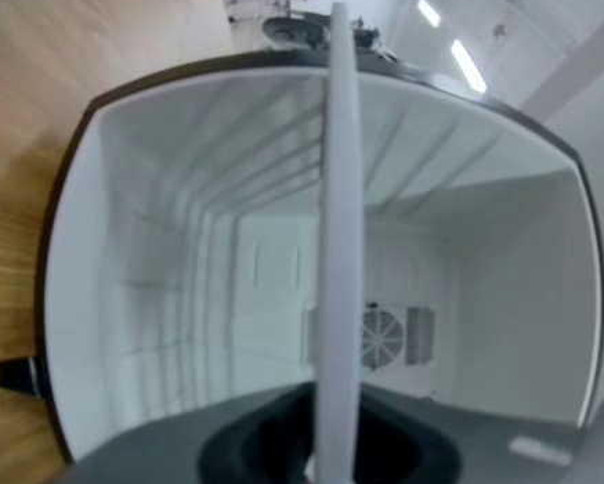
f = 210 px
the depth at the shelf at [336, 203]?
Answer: 65 millimeters
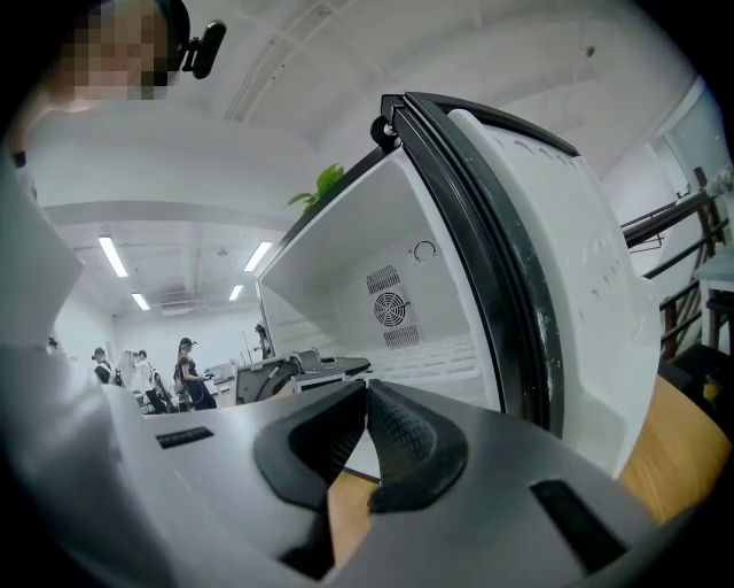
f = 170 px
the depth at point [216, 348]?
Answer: 3421 millimeters
